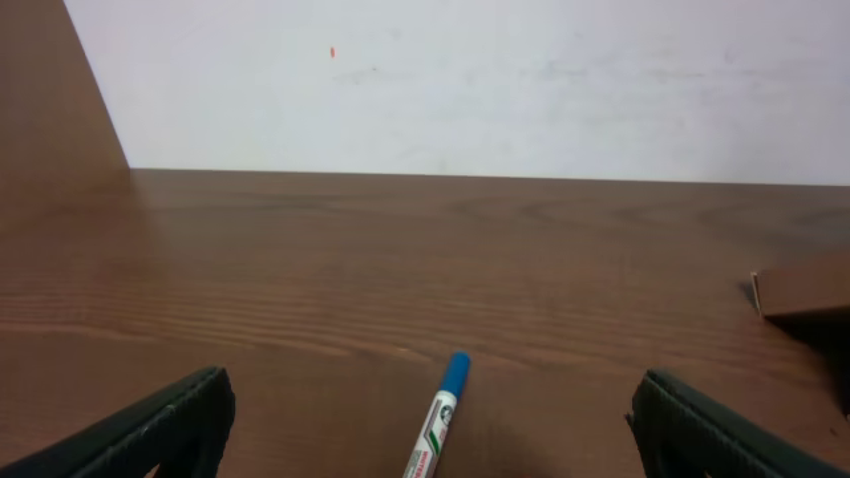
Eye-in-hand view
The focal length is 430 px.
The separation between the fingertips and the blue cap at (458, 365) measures 21.7 cm.
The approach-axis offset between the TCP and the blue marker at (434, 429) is 11.0 cm.
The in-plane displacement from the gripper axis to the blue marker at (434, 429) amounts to 0.4 cm to the right and 14.3 cm down.
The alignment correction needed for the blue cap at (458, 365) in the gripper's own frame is 2.1 cm to the right and 14.2 cm down.
